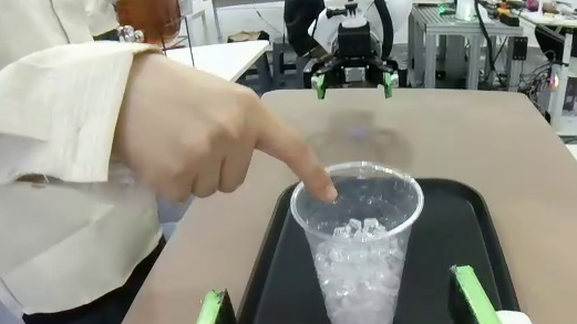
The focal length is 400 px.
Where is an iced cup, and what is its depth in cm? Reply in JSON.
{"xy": [363, 282], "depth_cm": 27.9}
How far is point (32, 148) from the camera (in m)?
0.197
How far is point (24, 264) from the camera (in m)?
0.367
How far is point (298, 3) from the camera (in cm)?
209.9
